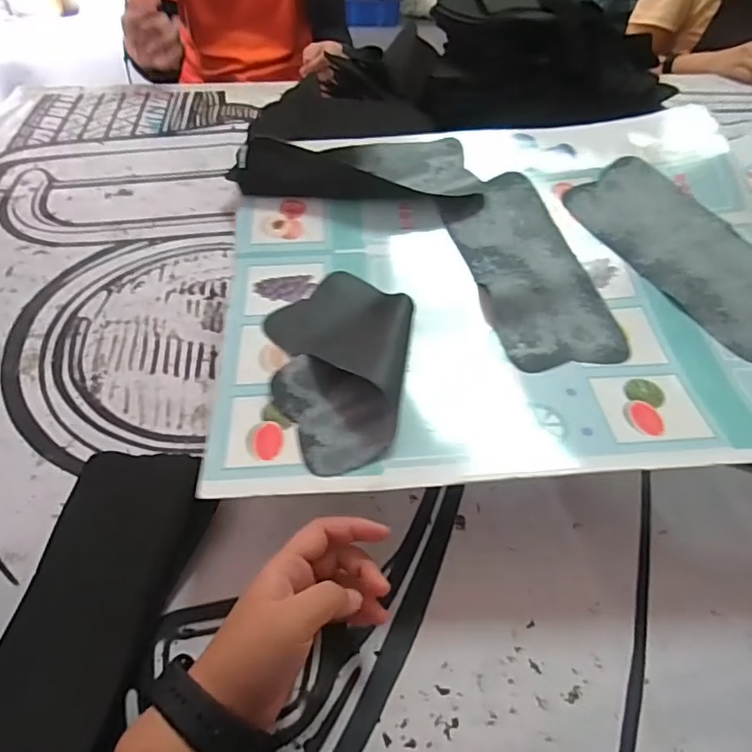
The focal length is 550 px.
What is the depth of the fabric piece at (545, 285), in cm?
48.0
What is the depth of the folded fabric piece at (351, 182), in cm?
54.2
